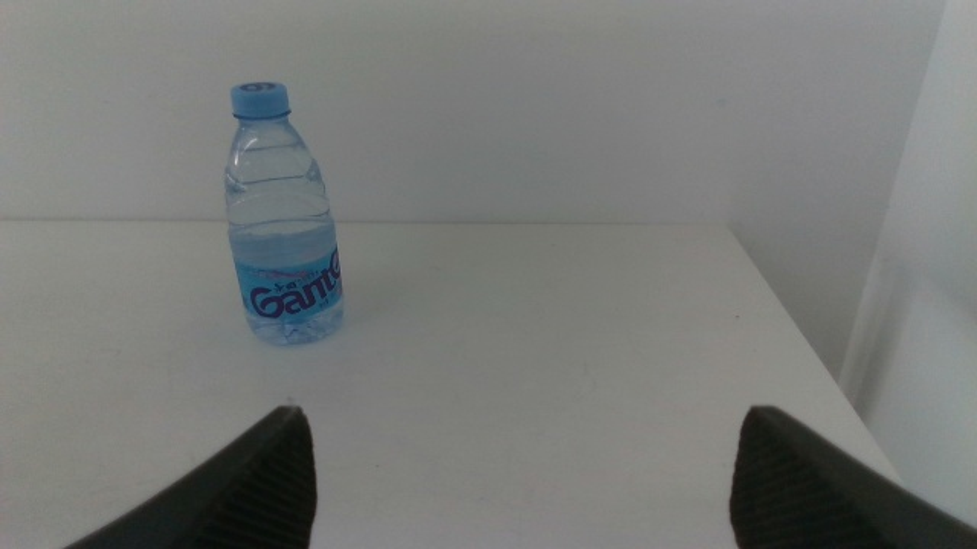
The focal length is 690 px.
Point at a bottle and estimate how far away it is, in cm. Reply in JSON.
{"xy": [280, 215], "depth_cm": 42.1}
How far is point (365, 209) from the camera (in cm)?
64.3
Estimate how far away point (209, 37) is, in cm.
57.1
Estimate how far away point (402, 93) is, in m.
0.590
